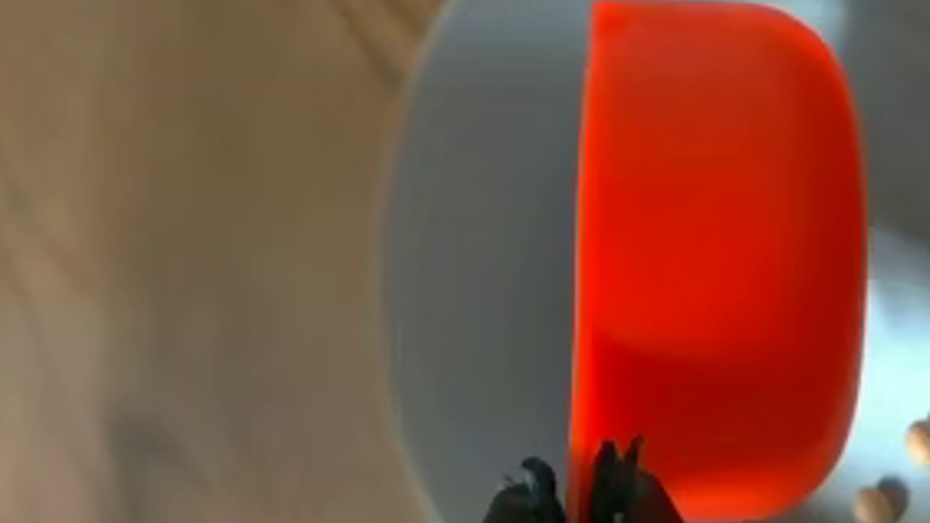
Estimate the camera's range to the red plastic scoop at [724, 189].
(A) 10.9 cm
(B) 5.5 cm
A
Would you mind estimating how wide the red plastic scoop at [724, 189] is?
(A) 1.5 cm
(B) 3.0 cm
B
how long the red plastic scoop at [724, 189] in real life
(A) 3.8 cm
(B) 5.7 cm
B
